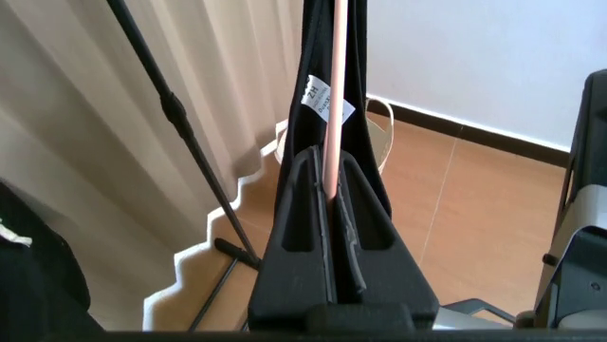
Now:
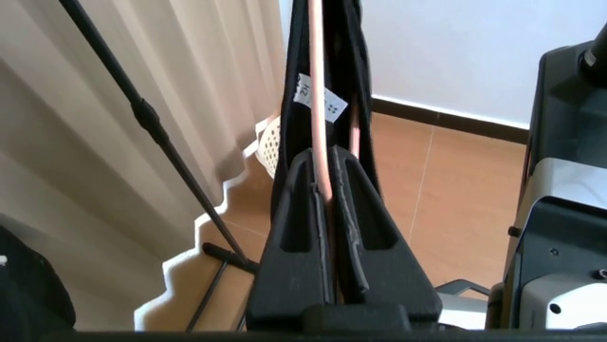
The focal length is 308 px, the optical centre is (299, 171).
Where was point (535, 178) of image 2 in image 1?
[577, 205]
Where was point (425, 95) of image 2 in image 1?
[449, 106]
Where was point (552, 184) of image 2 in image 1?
[596, 214]
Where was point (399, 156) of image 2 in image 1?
[418, 166]
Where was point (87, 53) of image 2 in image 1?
[120, 44]
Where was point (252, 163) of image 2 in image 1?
[269, 162]
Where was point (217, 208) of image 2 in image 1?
[232, 204]
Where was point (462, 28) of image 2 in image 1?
[494, 40]
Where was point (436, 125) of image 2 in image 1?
[459, 138]
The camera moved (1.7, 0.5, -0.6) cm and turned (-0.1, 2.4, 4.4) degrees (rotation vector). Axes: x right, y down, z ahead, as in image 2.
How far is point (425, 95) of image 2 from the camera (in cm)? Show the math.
In image 1: (449, 106)
Lens distortion: small
Without the rotation = (449, 106) rotated by (0.1, -2.4, -4.4) degrees = (428, 96)
Parallax in x = 428 − 425 = 3 px, too small to triangulate
Depth ≈ 140.8 cm
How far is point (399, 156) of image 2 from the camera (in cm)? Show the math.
In image 1: (418, 166)
Lens distortion: small
Without the rotation = (418, 166) rotated by (0.1, -2.4, -4.4) degrees = (403, 157)
Parallax in x = 403 − 399 = 4 px, too small to triangulate
Depth ≈ 141.9 cm
